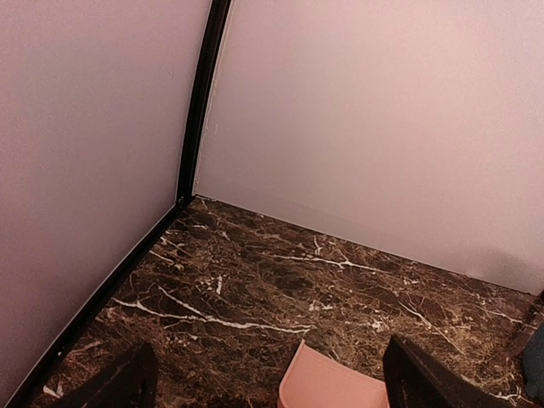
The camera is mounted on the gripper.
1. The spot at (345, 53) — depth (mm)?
509
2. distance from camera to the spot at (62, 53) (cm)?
20.3
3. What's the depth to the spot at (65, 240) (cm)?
29.4
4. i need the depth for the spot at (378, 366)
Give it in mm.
353
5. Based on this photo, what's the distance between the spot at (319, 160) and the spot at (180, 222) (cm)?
31.3
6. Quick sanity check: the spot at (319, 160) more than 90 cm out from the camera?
No.
